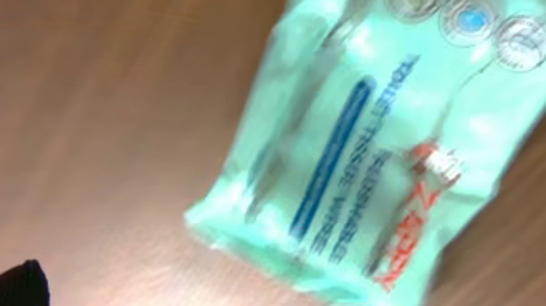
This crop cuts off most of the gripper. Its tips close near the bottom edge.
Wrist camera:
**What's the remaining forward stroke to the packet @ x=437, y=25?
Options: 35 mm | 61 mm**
61 mm

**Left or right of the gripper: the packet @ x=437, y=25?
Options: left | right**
right

